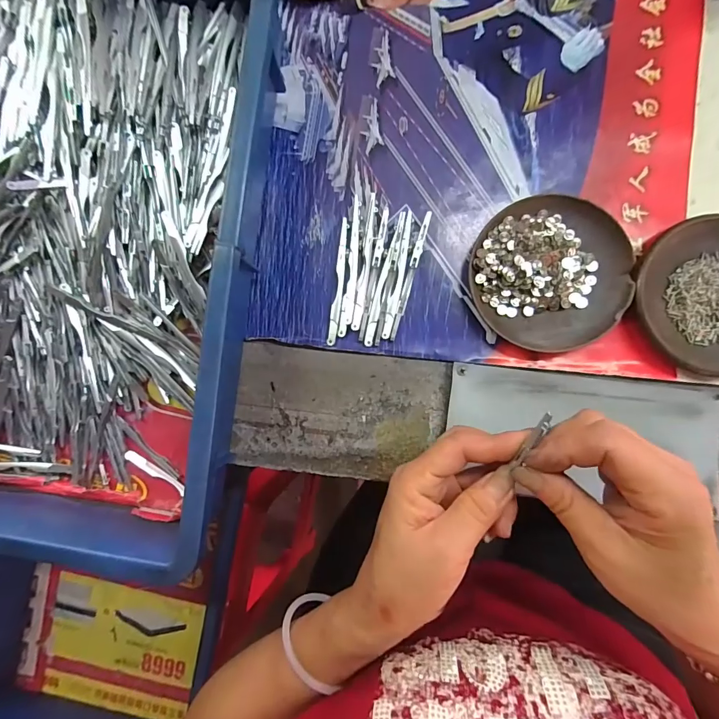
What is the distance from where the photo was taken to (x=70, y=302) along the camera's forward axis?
301 millimetres

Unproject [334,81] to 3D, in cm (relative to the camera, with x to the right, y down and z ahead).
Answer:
(-2.1, -23.0, 32.2)

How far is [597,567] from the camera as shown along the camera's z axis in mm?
197

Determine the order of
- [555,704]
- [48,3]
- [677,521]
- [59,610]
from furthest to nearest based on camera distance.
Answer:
[59,610], [48,3], [555,704], [677,521]

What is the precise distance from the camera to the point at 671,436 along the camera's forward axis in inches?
11.34

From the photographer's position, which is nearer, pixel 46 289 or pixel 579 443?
pixel 579 443

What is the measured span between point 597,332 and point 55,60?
1.459 ft

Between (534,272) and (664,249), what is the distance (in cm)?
9.8

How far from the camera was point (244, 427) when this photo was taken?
31.9 cm

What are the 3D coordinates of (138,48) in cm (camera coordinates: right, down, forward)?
(-16.4, -23.1, 28.9)

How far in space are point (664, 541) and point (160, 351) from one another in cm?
33.2

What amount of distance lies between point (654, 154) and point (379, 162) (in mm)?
214

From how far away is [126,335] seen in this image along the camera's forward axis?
0.305m

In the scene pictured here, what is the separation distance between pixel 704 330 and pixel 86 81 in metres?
0.487

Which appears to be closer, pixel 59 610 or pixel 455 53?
pixel 455 53

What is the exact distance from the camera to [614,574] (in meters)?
0.192

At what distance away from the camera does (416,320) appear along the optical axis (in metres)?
0.311

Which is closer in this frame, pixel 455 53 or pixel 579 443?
pixel 579 443

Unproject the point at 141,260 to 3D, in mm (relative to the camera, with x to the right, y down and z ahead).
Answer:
(-161, -73, 289)

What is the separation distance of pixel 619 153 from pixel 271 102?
0.280 m

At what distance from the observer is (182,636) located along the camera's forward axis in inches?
19.33

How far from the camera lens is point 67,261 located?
301mm

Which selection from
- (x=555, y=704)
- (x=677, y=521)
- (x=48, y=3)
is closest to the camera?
(x=677, y=521)
